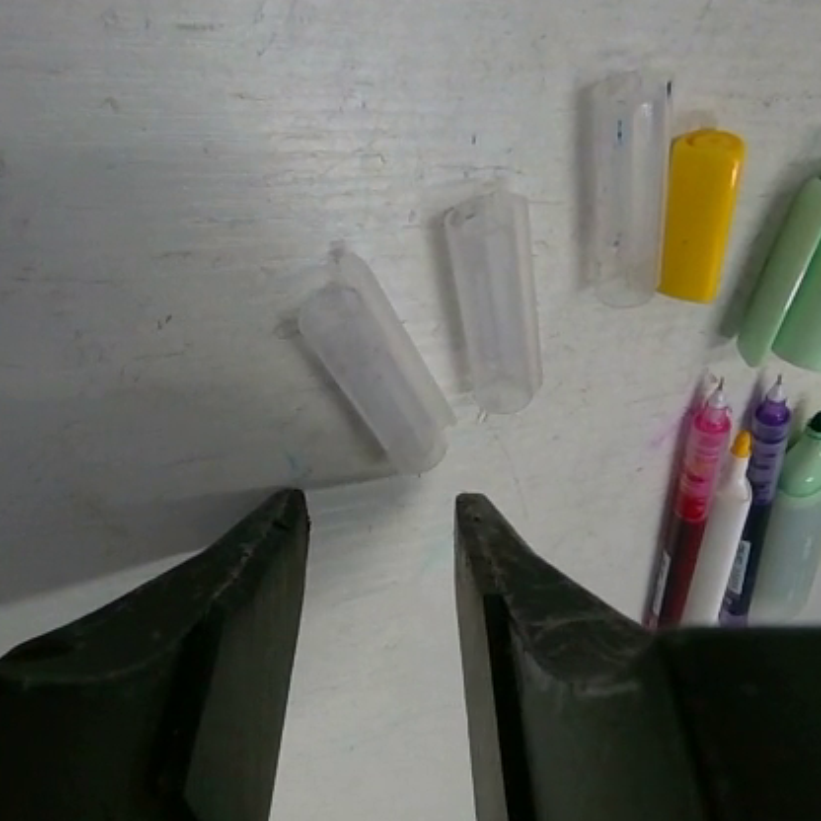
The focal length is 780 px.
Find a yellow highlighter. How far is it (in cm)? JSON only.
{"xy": [707, 156], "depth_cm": 13.6}
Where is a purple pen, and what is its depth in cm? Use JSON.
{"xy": [772, 415], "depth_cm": 20.0}
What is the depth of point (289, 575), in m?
0.12
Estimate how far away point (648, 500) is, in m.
0.21
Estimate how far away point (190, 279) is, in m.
0.11
